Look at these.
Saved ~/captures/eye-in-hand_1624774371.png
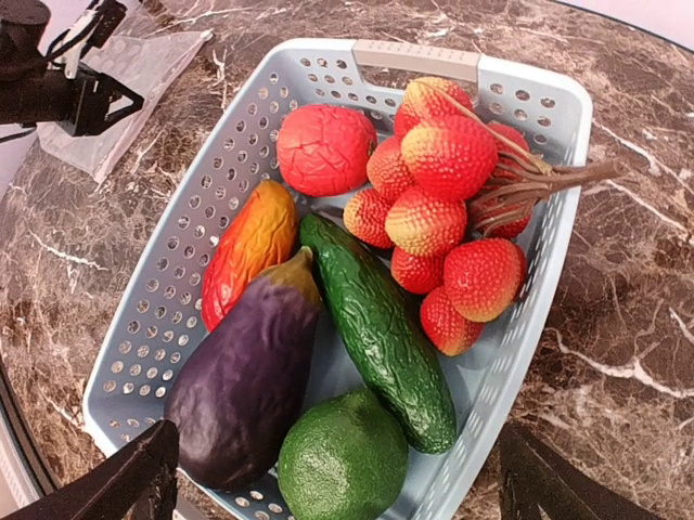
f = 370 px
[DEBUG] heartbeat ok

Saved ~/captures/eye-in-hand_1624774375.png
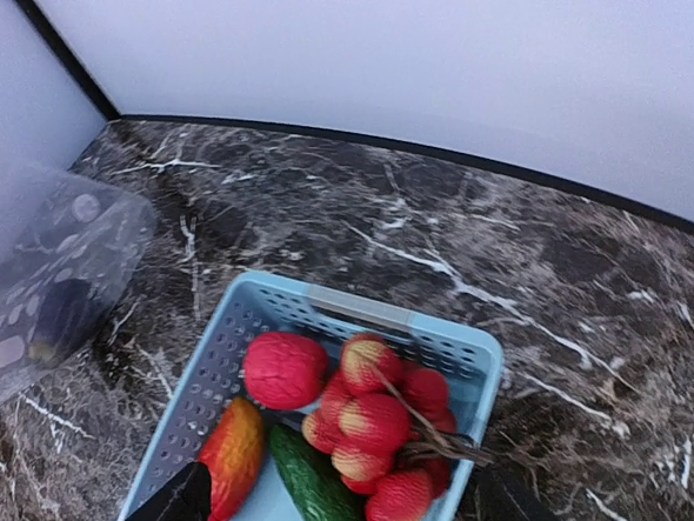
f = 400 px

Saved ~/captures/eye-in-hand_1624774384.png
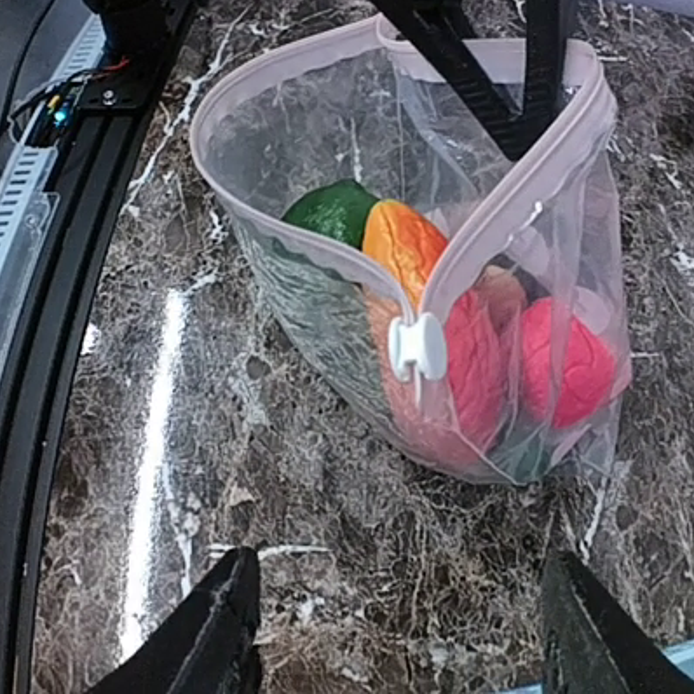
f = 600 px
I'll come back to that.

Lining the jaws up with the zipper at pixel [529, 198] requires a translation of 1.3 inches right and 1.6 inches up.
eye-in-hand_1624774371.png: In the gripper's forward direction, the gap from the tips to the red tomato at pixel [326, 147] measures 6.6 inches.
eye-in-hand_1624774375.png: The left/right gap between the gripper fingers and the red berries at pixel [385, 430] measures 0.8 inches right.
